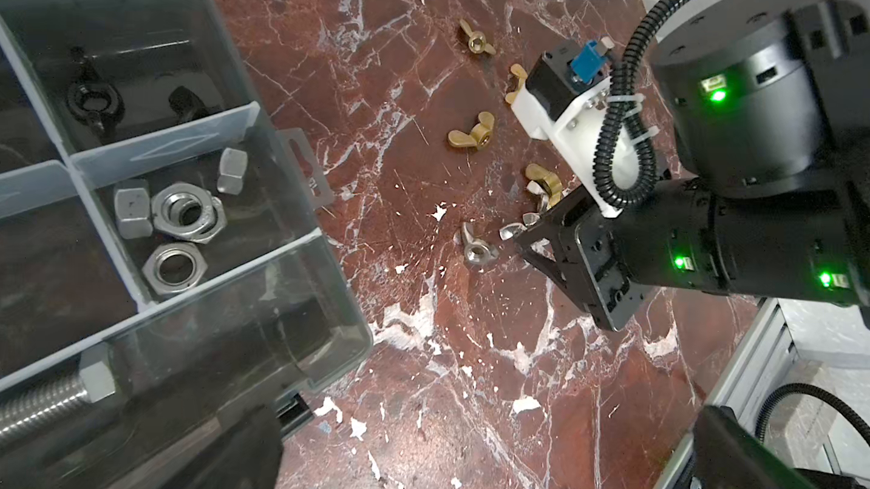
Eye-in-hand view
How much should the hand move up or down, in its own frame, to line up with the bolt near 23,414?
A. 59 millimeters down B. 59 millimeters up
A.
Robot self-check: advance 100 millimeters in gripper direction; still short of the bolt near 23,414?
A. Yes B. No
B.
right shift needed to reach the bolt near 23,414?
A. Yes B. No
B.
